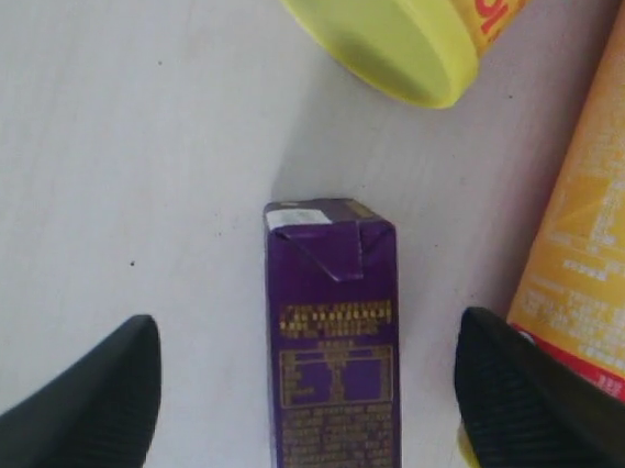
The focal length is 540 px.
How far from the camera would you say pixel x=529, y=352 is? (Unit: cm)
9.8 centimeters
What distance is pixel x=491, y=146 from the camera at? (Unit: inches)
7.4 inches
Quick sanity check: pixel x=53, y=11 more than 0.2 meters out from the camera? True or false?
false
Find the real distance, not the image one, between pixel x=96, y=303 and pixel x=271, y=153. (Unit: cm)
7.5 centimeters
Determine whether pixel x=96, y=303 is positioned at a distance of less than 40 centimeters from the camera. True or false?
true
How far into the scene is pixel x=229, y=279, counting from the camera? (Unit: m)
0.183 meters
